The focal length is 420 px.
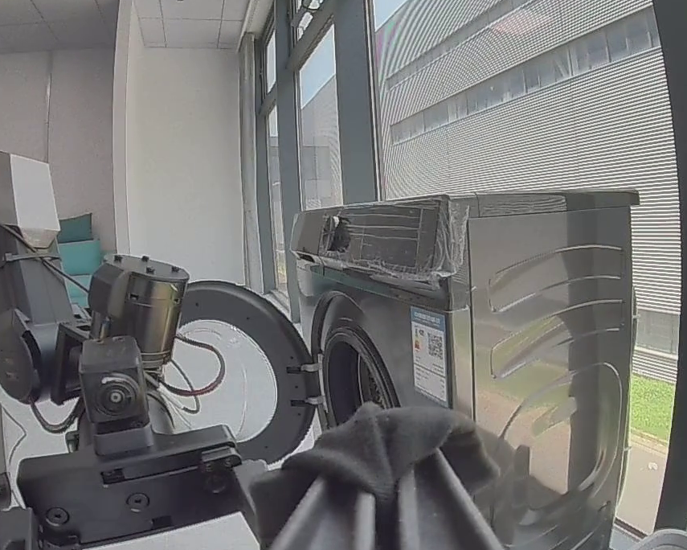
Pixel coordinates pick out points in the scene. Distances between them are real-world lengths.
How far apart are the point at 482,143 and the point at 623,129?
1.657ft

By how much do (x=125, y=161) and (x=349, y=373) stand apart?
389.1cm

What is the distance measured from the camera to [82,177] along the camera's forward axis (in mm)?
4616

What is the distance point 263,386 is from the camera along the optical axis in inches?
39.45

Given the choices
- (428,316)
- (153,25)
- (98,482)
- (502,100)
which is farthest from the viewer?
(153,25)

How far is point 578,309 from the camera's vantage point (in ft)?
1.830

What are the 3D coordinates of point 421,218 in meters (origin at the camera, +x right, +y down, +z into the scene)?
(0.093, -0.068, 0.491)

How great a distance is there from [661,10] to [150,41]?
558.2 cm

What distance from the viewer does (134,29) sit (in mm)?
3815

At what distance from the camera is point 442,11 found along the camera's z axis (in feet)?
4.230

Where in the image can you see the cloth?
(388, 440)

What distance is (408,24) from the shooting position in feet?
5.002

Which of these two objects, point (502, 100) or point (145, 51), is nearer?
point (502, 100)

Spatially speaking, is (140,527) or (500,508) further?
(500,508)

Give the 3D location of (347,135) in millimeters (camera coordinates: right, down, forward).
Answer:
(12, -682, 1969)

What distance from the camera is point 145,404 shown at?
0.200m

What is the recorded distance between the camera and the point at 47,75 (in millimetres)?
4249

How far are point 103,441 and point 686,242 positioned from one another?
739 mm
